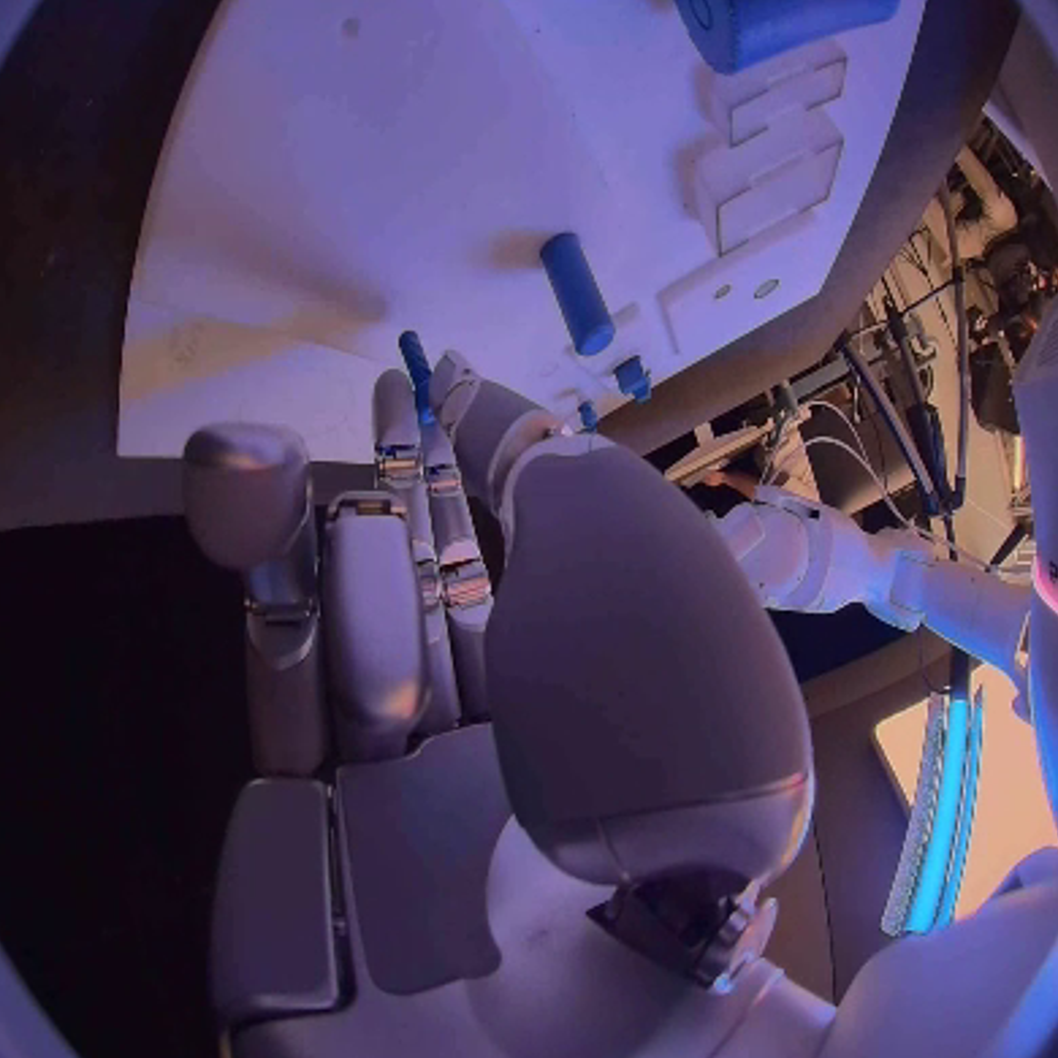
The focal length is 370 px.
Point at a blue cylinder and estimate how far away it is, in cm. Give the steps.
Position in the image: (587, 318)
Endpoints: (557, 238), (599, 350)
Span in the image = sqrt((599 - 557)**2 + (350 - 238)**2) = 120 px
Actual span ~ 4.3 cm
Distance from the camera = focal length * actual span / span in the image = 370 * 4.3 / 120 = 13.3 cm
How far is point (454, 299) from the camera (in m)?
0.154
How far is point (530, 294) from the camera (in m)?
0.169
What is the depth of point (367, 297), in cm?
12.9
